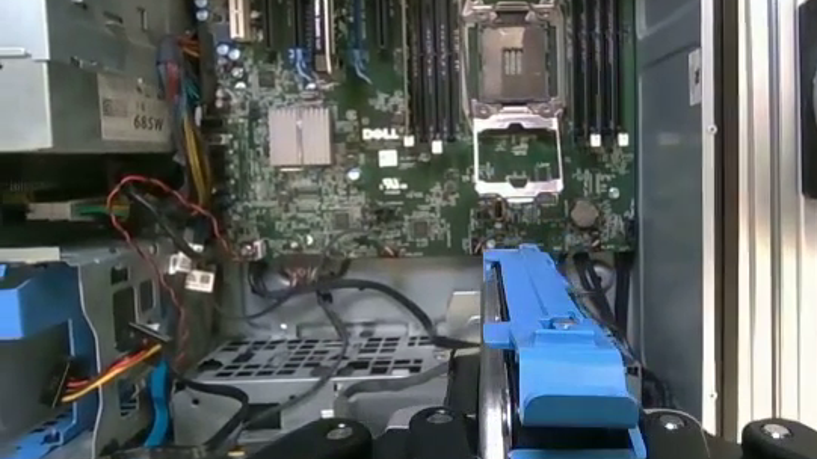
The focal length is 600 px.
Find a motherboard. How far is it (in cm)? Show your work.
Pixel: (417, 18)
Edges: (203, 43), (633, 43)
Apparent size = 633 - 203 = 430 px
Actual size: about 31.8 cm
Distance = focal length * actual size / apparent size = 600 * 31.8 / 430 = 44.4 cm
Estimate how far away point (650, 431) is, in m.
0.105
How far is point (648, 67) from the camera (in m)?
0.427
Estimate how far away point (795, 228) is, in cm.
49.3
